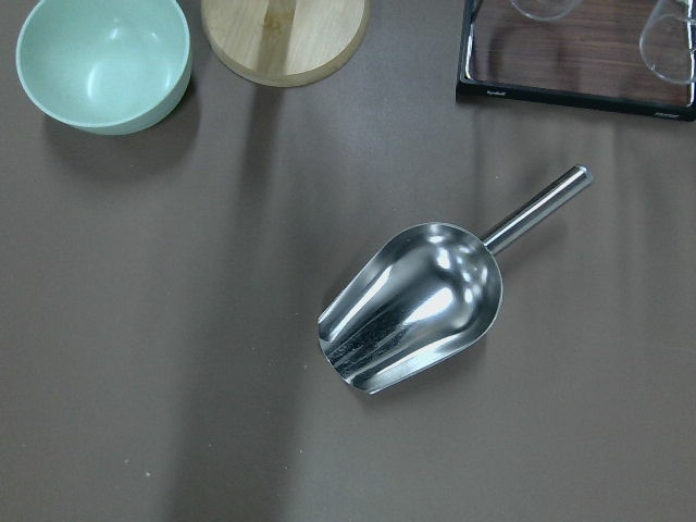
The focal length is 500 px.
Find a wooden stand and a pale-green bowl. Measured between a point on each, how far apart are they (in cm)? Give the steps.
Wooden stand: pixel (276, 42), depth ≈ 43.9 cm
Pale-green bowl: pixel (104, 64), depth ≈ 43.7 cm
Offset in the image plane ≈ 15.1 cm
Depth offset = 43.9 - 43.7 = 0.2 cm
Total distance = √(offset in the image plane² + depth offset²) = √(15.1² + 0.2²) = 15.1 cm
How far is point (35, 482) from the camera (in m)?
0.382
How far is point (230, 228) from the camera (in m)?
0.419
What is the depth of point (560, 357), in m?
0.399
